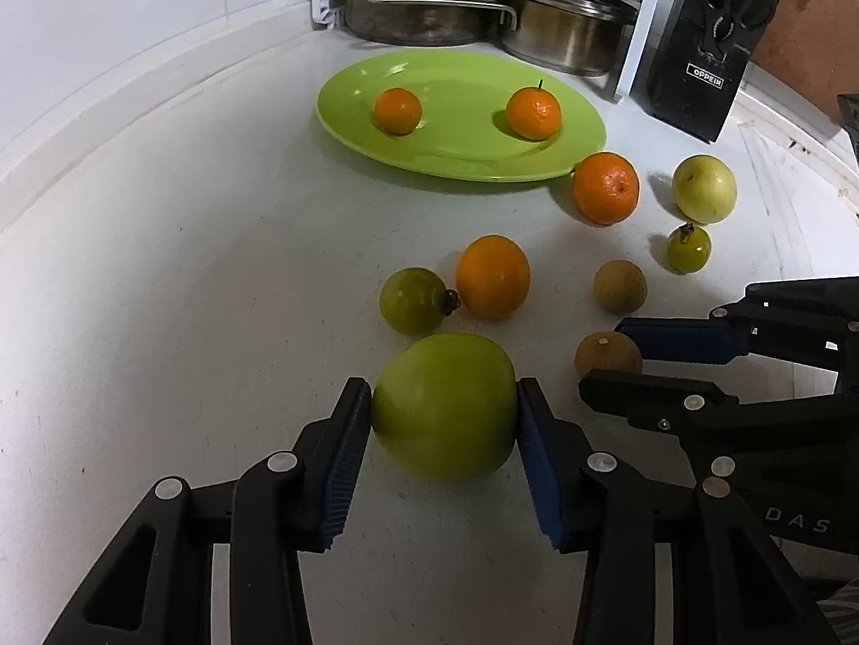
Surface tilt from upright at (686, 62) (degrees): 12 degrees
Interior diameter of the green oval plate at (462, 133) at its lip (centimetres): 20 cm
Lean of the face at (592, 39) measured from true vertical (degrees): 6 degrees
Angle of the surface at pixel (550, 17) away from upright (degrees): 6 degrees
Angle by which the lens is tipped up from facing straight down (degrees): 33 degrees
